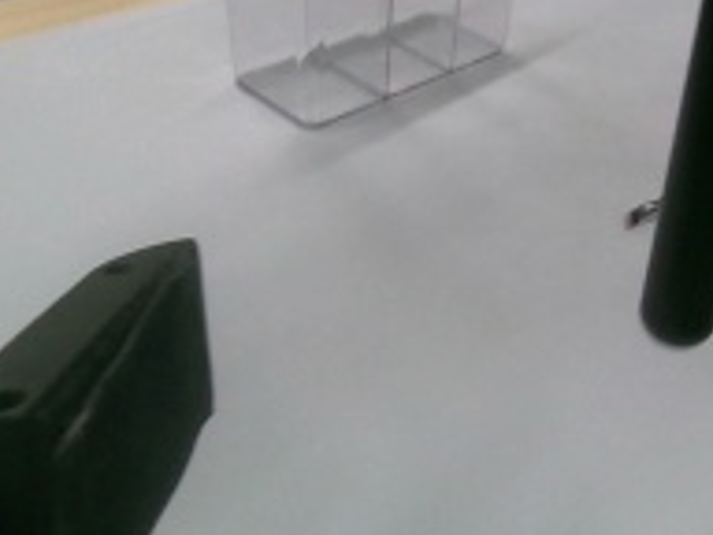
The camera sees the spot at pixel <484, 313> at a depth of 25.5 centimetres.
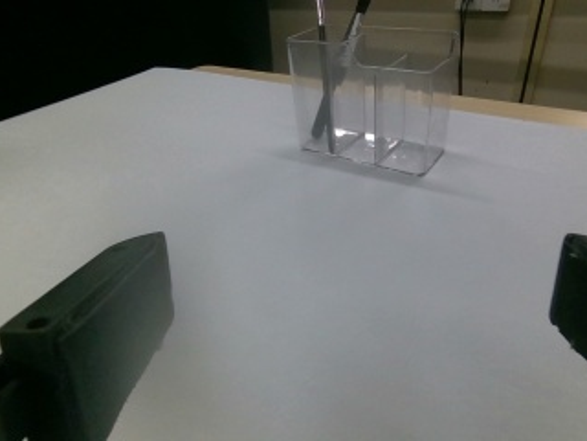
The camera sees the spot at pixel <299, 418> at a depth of 17.4 centimetres.
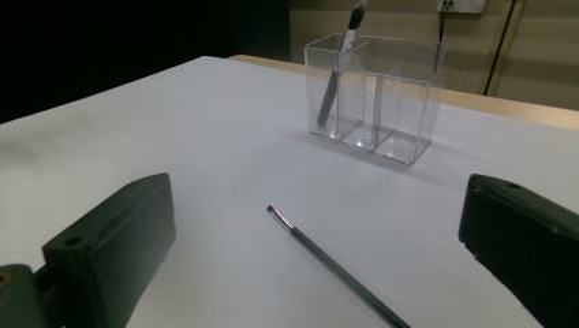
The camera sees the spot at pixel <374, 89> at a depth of 26.9 centimetres.
